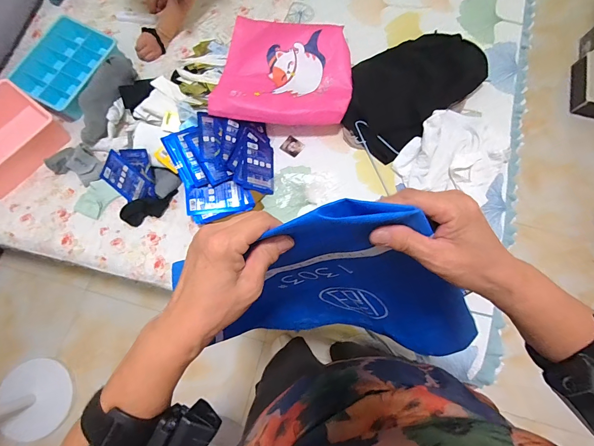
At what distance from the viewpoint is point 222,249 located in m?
0.250

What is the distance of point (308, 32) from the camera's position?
1.072 m

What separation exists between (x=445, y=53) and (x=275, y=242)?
1.121 meters

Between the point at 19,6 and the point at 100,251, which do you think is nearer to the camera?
the point at 100,251

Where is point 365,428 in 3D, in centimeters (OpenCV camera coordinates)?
(6.9, 20.5, 31.6)

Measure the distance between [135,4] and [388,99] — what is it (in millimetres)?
1010

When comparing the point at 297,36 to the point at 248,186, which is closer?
the point at 248,186

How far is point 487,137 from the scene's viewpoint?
100.3 cm

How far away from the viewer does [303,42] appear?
41.96 inches

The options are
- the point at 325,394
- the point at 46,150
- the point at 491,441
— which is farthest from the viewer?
the point at 46,150

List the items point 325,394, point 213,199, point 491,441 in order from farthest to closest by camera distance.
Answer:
1. point 213,199
2. point 325,394
3. point 491,441

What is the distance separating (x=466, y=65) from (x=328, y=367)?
3.569ft

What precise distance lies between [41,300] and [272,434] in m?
1.438

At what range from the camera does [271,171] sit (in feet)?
3.304

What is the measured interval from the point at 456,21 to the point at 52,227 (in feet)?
5.056

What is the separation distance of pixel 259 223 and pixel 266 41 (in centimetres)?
102.5

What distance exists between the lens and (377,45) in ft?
3.835

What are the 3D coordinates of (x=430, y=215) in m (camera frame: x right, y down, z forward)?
(0.113, -0.007, 0.270)

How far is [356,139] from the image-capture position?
103.2 cm

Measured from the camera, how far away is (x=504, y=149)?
967 mm

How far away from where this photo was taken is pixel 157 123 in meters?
0.949

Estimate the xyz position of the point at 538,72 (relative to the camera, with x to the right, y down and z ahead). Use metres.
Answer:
(1.211, -0.758, 1.598)
